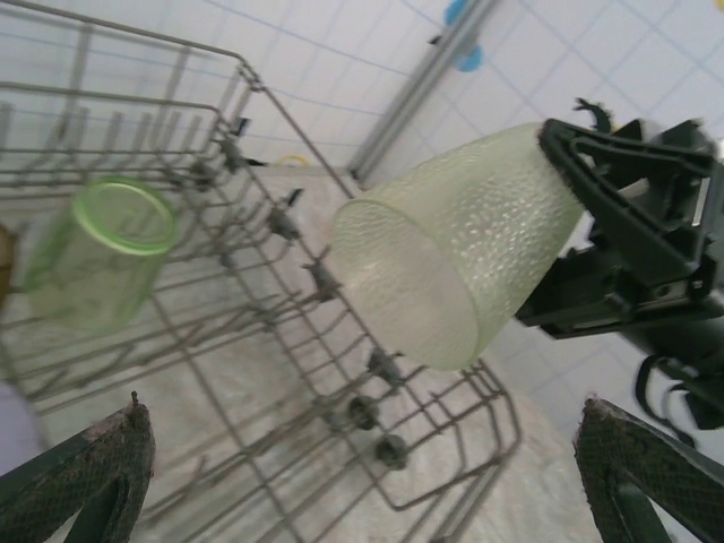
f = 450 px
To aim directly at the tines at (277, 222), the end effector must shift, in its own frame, down.
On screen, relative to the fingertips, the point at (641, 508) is lower.
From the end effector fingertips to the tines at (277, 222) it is 38.9cm.
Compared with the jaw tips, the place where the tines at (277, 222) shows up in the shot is higher.
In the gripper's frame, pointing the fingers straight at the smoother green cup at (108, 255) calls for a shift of 15.9cm left and 4.2cm down.
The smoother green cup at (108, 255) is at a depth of 27.3cm.
